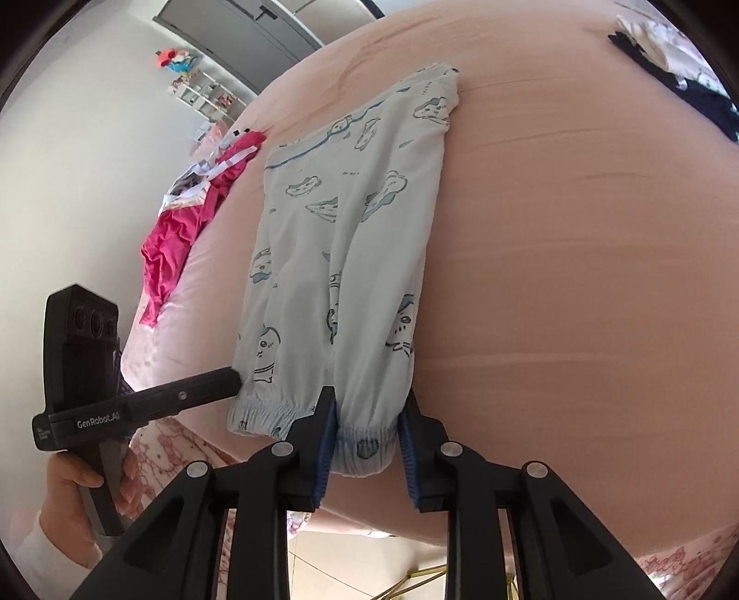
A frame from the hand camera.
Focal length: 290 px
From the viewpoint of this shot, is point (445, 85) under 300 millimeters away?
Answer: yes
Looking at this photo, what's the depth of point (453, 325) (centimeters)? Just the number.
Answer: 13.7
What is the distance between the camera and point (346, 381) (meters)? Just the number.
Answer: 0.122
